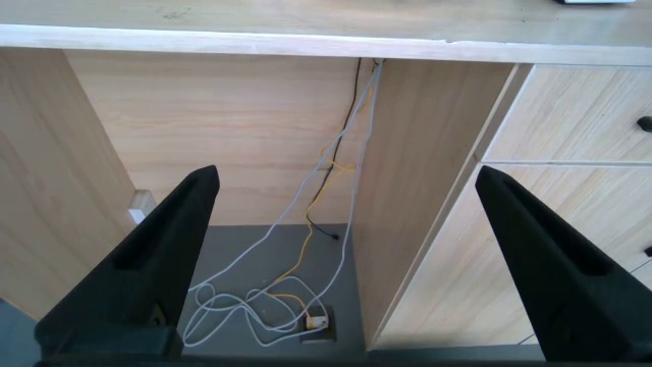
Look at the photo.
<question>Which of these two is further from the camera: the spot at [396, 178], the spot at [169, 121]? Tell me briefly.</question>
<answer>I think the spot at [169, 121].</answer>
<question>I want to know how far the spot at [511, 71] is from the camera. Measure in cm. Roughly is fine. Tell me briefly.</question>
<answer>The depth is 34 cm.</answer>
<question>How much greater is the camera distance to the spot at [315, 120] than to the spot at [472, 259]? Measure in cm. Roughly is fine. Tell me briefly.</question>
<answer>That's about 36 cm.</answer>
<question>quick q: the spot at [278, 316] farther from cam than the spot at [253, 223]?</question>
<answer>no</answer>
